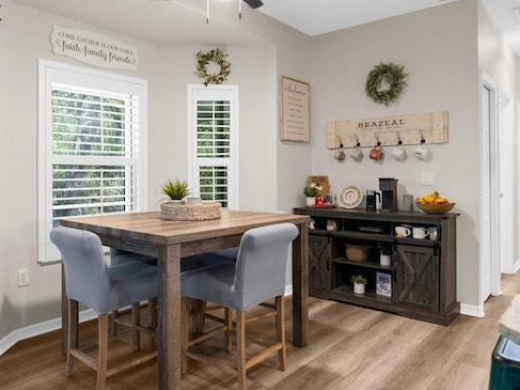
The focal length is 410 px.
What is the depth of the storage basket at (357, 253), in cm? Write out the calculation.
Edge pixels: (345, 253), (369, 253)
Real size ≈ 23.1 cm
Apparent size = 369 − 345 = 24 px
Depth = focal length × real size / apparent size = 410 × 23.1 / 24 = 394.6 cm
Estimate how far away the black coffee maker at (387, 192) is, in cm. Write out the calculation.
Edge pixels: (388, 177), (388, 211)
Real size ≈ 31.5 cm
Apparent size = 211 − 177 = 34 px
Depth = focal length × real size / apparent size = 410 × 31.5 / 34 = 379.9 cm
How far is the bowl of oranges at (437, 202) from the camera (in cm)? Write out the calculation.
Edge pixels: (415, 203), (455, 203)
Real size ≈ 33.9 cm
Apparent size = 455 − 415 = 40 px
Depth = focal length × real size / apparent size = 410 × 33.9 / 40 = 347.5 cm
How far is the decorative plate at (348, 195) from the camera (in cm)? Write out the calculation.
Edge pixels: (336, 197), (363, 197)
Real size ≈ 26.9 cm
Apparent size = 363 − 336 = 27 px
Depth = focal length × real size / apparent size = 410 × 26.9 / 27 = 408.5 cm
